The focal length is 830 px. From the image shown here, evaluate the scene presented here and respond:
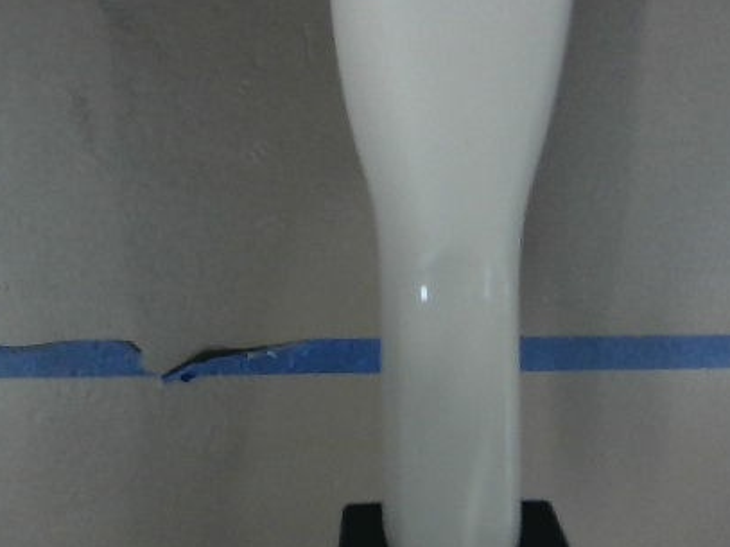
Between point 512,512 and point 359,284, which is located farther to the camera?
point 359,284

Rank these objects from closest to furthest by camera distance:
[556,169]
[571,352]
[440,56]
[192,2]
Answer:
1. [440,56]
2. [192,2]
3. [556,169]
4. [571,352]

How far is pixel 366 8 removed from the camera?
0.452ft

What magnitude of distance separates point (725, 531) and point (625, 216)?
10.8 cm

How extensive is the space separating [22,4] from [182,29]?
1.26 inches

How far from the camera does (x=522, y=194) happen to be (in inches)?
5.82

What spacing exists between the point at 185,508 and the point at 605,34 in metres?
0.158

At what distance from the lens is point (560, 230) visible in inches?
7.85

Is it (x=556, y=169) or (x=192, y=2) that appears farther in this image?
(x=556, y=169)

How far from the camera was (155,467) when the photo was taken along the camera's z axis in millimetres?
217

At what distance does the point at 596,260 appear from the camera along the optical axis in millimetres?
204

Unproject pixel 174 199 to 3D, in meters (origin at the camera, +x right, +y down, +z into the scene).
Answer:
(-0.043, -0.017, 0.189)

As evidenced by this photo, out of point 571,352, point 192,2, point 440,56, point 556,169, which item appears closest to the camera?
point 440,56

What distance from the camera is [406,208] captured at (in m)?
0.143

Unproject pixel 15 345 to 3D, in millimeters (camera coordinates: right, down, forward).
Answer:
(-83, 17, 200)

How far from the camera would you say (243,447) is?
21.7 cm

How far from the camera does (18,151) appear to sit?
18.2 centimetres

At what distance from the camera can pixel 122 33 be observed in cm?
17.4

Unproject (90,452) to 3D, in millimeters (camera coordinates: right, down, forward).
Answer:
(-69, 45, 213)

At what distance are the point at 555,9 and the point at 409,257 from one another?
0.050 m

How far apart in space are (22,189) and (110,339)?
1.61 inches

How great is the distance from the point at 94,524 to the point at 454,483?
0.119 m

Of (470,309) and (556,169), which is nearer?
(470,309)
